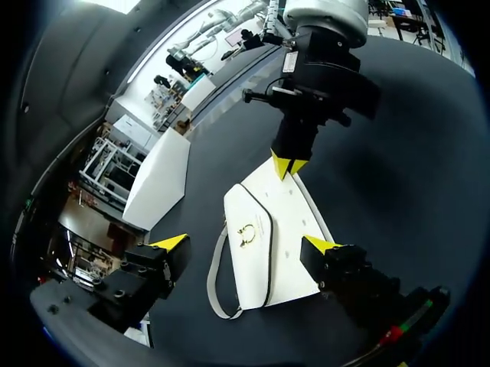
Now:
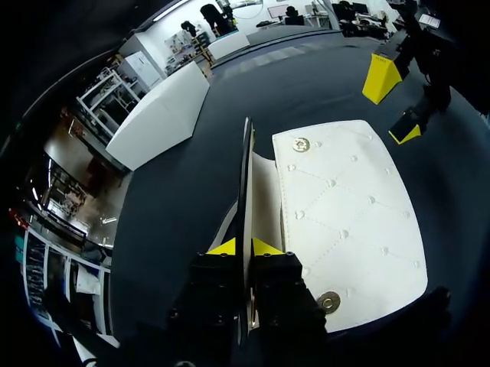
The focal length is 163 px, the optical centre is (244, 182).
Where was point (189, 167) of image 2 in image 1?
[187, 220]
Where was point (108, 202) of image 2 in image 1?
hidden
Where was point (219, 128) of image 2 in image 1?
[201, 185]
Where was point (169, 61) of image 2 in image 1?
[155, 117]
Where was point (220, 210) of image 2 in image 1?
[210, 247]
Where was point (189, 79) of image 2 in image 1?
[172, 146]
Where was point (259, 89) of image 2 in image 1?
[224, 140]
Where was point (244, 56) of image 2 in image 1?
[213, 102]
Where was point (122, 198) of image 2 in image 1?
hidden
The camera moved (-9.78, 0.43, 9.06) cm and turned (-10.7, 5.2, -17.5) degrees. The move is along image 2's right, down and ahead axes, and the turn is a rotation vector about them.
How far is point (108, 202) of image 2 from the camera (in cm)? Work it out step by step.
In image 1: hidden, so can't triangulate
Depth by eye ≈ 270.4 cm
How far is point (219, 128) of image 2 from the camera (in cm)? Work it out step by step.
In image 1: (201, 185)
Lens distortion: small
Without the rotation = (201, 185) rotated by (10.7, -5.2, 17.5) degrees = (190, 138)
Shift in x = 190 - 219 = -29 px
Pixels from centre = 190 - 244 = -54 px
Depth = (focal length * move right - pixels from centre * move ahead) / shift = (163 * (-9.78) - (-54) * 9.06) / (-29) = (-1594.14 - (-489.24)) / (-29) = -1104.9 / (-29) = 38.1 cm
